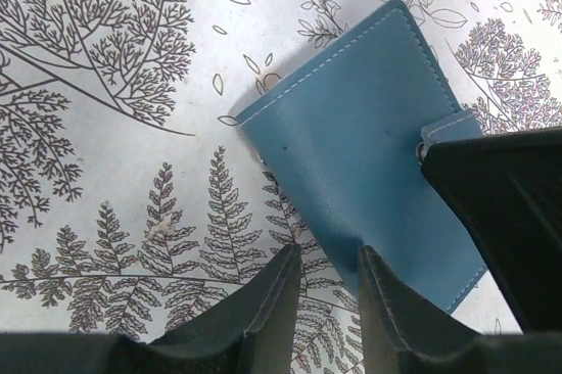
from the fingertips, is the flower-patterned table covering at x=97, y=211 under 100 millimeters away
Write 1 for yes and 0 for no.
1
